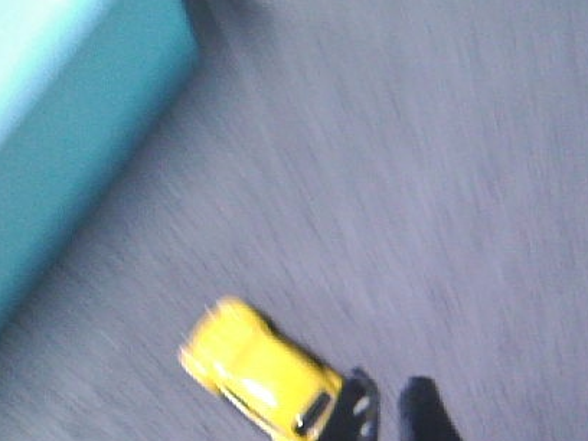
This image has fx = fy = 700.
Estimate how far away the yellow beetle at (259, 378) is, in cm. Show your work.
Physical size ≈ 4.1 cm
Opposite edges: (238, 407), (286, 344)
Apparent size = √((286 − 238)² + (407 − 344)²) = 79 px
Distance = focal length × physical size / apparent size = 700 × 4.1 / 79 = 36.3 cm
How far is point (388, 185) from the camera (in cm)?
46.1
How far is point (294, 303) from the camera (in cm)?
42.7
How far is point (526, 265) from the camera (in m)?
0.432
